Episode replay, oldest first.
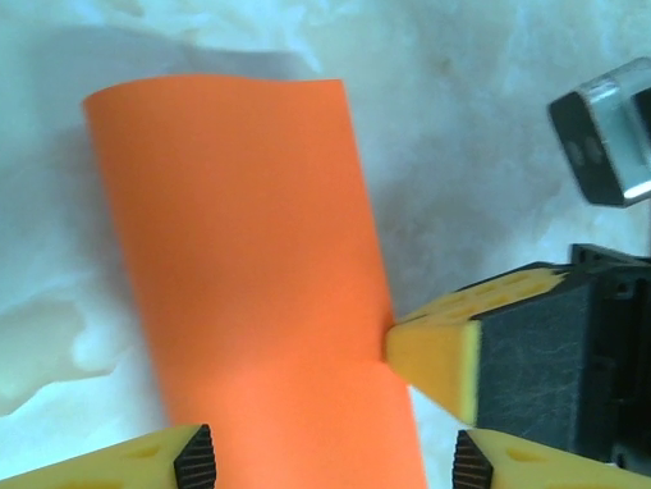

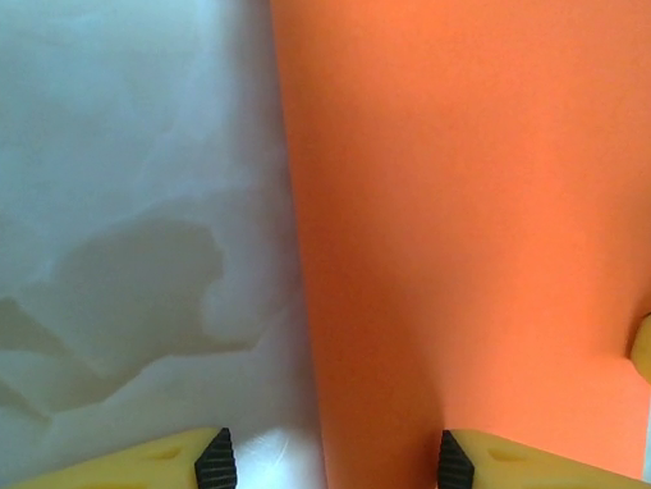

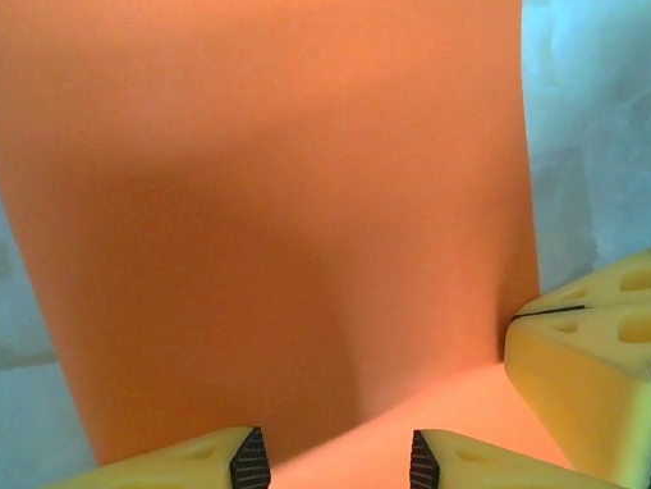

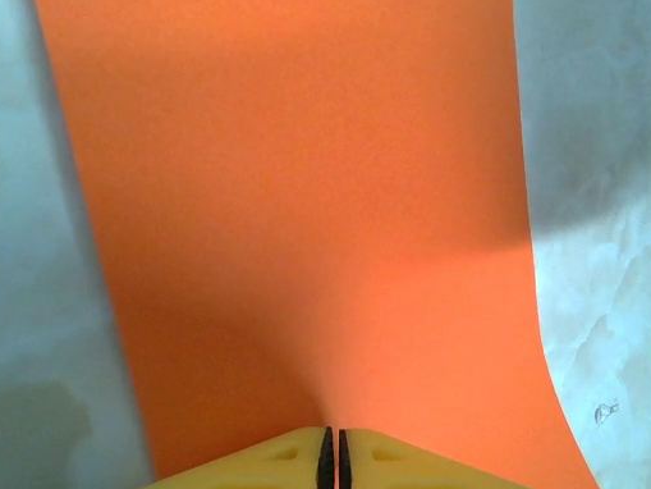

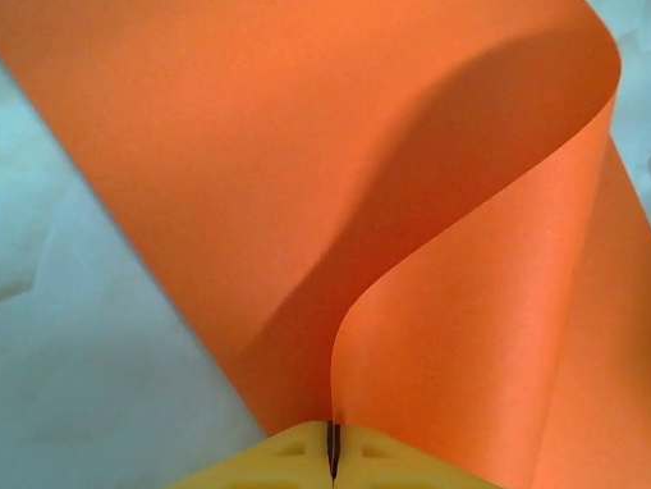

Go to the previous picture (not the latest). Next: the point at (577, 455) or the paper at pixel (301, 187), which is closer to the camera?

The paper at pixel (301, 187).

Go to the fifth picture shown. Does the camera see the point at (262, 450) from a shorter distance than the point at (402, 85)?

Yes.

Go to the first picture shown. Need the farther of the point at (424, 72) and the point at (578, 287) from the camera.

The point at (424, 72).

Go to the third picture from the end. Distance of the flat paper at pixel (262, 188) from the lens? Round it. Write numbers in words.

Eight centimetres.

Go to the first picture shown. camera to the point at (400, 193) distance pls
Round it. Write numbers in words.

Twenty-three centimetres.

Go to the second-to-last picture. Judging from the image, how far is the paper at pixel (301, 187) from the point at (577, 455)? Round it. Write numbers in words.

Twelve centimetres.

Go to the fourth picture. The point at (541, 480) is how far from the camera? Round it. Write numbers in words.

Fourteen centimetres.

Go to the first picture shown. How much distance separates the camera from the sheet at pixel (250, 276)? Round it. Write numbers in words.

Fifteen centimetres.

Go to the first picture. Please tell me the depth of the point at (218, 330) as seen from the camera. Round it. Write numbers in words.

Fifteen centimetres.

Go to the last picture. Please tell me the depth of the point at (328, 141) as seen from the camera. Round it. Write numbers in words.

Ten centimetres.

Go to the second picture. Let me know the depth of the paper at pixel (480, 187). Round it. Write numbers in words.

Eleven centimetres.

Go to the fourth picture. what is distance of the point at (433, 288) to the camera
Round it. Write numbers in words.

Eleven centimetres.

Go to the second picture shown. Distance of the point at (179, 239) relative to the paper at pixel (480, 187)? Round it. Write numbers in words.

Six centimetres.

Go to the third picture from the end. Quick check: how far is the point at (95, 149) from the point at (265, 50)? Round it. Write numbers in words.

Three centimetres.

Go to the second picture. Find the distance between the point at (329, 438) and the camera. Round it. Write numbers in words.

Ten centimetres.

